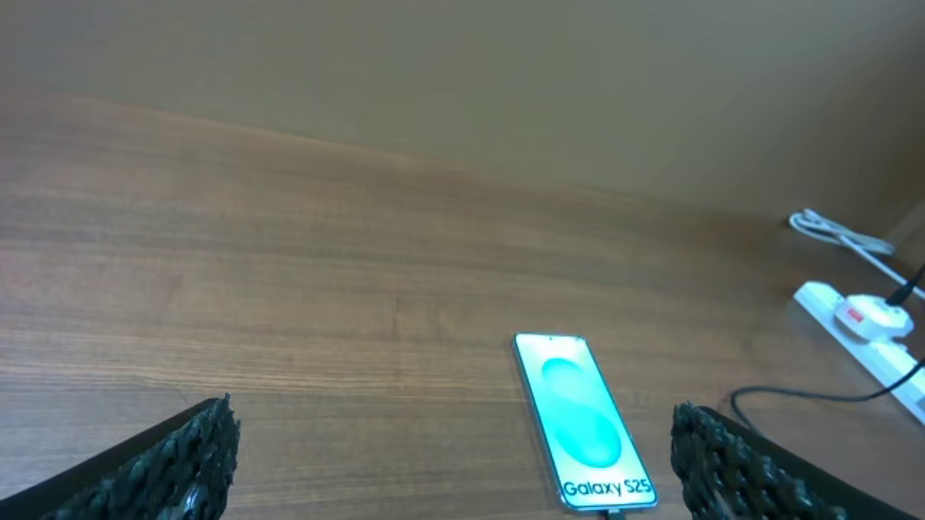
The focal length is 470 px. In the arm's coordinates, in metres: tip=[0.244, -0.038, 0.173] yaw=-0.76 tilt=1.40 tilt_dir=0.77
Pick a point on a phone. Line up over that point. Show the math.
Phone: at (599, 470)
Spot straight below the gripper: below the picture
Gap right in the picture ~ 0.145 m
Gap up in the picture ~ 0.114 m
Picture right, in the arm's axes = (cos(yaw), sin(yaw)) = (cos(-0.76), sin(-0.76)) = (0.725, -0.689)
Picture up, in the arm's axes = (-sin(yaw), cos(yaw)) = (0.689, 0.725)
Move = gap right * picture right + gap up * picture up = 0.145 * (0.725, -0.689) + 0.114 * (0.689, 0.725) = (0.184, -0.017) m
New position = tip + move = (0.244, -0.038) + (0.184, -0.017) = (0.428, -0.055) m
Length of the move = sqrt(0.184**2 + (-0.017)**2) = 0.185 m
Lined up to begin with (within 0.02 m)? 0.185 >= 0.02, so no
